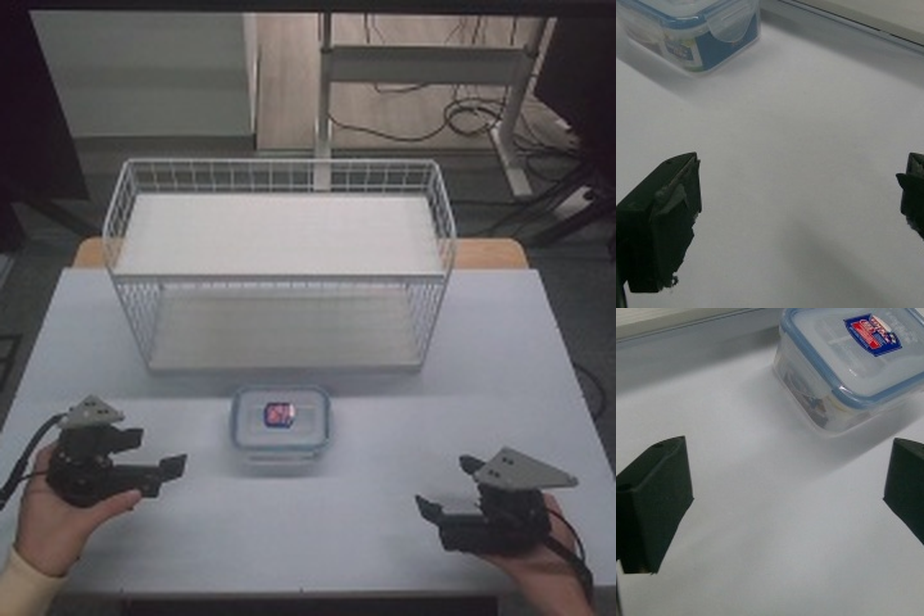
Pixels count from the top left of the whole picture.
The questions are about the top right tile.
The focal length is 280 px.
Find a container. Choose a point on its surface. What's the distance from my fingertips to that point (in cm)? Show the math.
Where the fingertips would meet: pixel (799, 170), depth ≈ 11.2 cm
Container: pixel (692, 29), depth ≈ 18.4 cm
Ahead = object depth - fingertip depth = 18.4 - 11.2 = 7.2 cm
Right of the fingertips ≈ -6.5 cm
Down from the fingertips ≈ -8.8 cm
Straight-line distance = √(ahead² + right² + down²) = √(7.2² + (-6.5)² + (-8.8)²) = 13.1 cm
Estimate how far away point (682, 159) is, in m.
0.089
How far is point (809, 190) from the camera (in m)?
0.163
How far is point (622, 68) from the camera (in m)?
0.233
